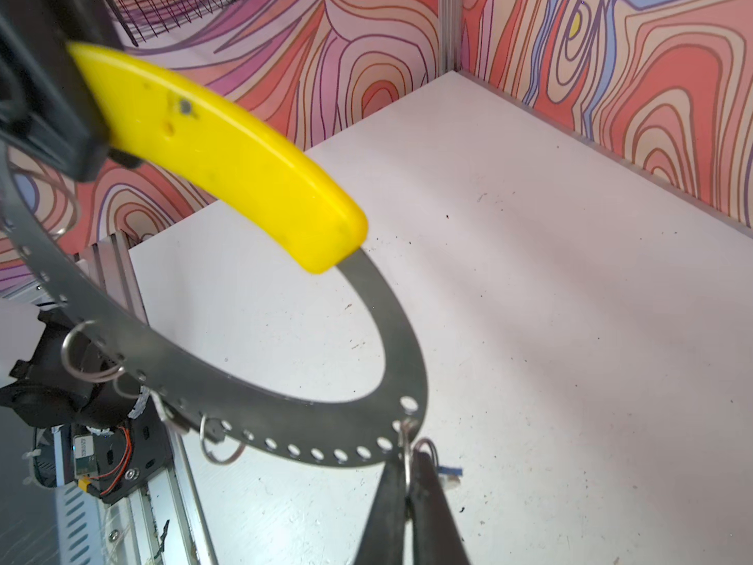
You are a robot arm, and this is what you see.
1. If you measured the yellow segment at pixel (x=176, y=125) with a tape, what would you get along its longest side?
6 centimeters.
